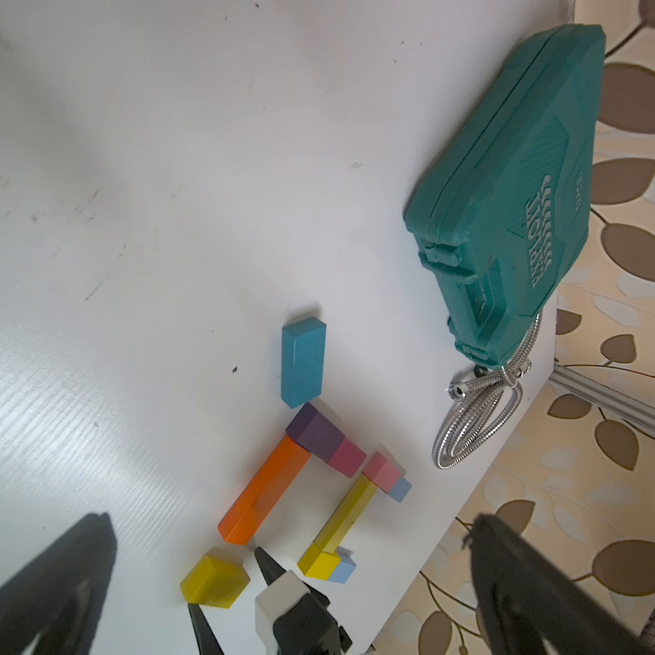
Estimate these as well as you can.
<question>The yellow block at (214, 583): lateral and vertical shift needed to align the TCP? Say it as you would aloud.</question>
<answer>Left: sixty-two millimetres, down: two hundred nineteen millimetres.</answer>
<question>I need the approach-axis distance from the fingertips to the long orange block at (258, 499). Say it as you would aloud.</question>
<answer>One hundred thirty-nine millimetres.</answer>
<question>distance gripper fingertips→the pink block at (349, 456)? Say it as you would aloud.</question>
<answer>Two hundred seventy-one millimetres.</answer>
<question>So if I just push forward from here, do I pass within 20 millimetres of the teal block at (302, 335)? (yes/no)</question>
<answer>No.</answer>
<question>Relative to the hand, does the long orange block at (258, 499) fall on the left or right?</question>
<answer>Left.</answer>
